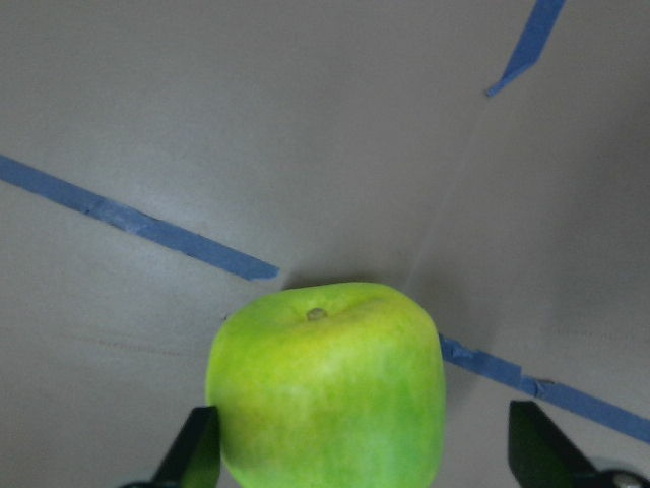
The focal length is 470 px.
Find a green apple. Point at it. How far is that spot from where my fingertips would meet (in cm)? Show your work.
Where the fingertips would meet: pixel (362, 415), depth ~ 16.0 cm
Green apple: pixel (326, 380), depth ~ 13.5 cm
Ahead = object depth - fingertip depth = 13.5 - 16.0 = -2.5 cm
Right of the fingertips ~ -1.2 cm
Down from the fingertips ~ -1.9 cm
Distance = sqrt(ahead**2 + right**2 + down**2) = sqrt((-2.5)**2 + (-1.2)**2 + (-1.9)**2) = 3.4 cm
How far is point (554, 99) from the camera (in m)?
0.18
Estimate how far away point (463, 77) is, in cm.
18.2
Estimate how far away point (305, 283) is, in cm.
19.7
